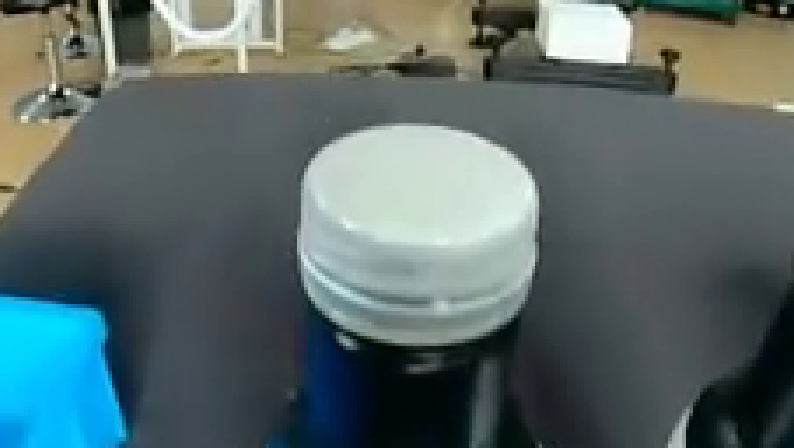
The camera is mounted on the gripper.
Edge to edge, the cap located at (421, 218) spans 1.5 inches.
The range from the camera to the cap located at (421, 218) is 4.3 inches.
